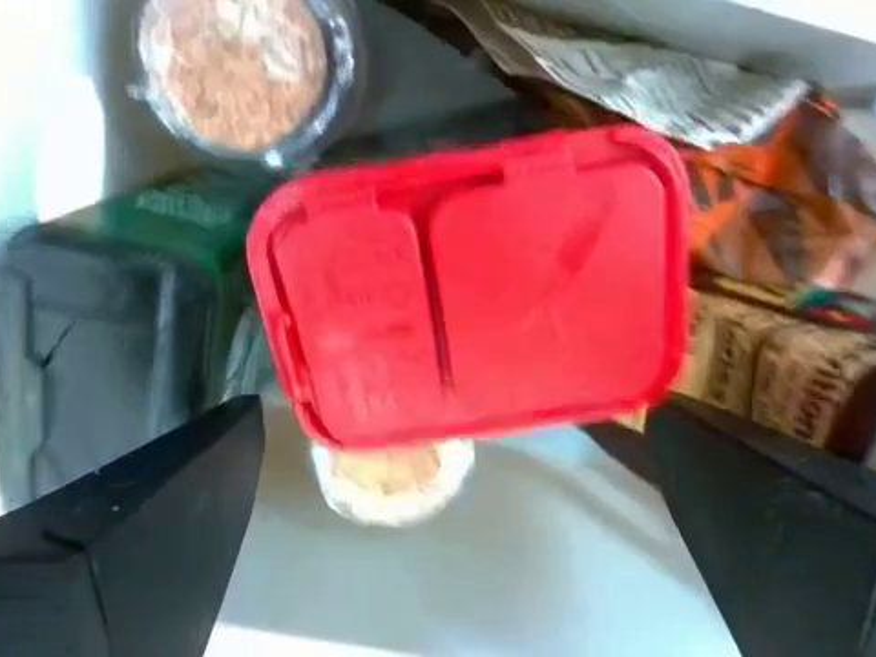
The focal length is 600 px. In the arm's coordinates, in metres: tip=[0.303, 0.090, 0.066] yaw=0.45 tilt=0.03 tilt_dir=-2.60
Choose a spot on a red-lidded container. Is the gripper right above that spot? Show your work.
Red-lidded container: at (471, 307)
Going straight down, the gripper lands at: (468, 424)
Error right in the image ≈ 0.000 m
Error up in the image ≈ 0.027 m
Image right, in the arm's axes = (cos(yaw), sin(yaw)) = (cos(0.45), sin(0.45)) = (0.900, 0.435)
Image up, in the arm's axes = (-sin(yaw), cos(yaw)) = (-0.435, 0.900)
Move = error right × image right + error up × image up = 0.000 × (0.900, 0.435) + 0.027 × (-0.435, 0.900) = (-0.012, 0.024) m
Goal = tip + move = (0.303, 0.090) + (-0.012, 0.024) = (0.291, 0.114) m
Distance to move = √((-0.012)² + 0.024²) = 0.027 m
Lined up (within 0.02 m)? 0.027 ≥ 0.02, so no
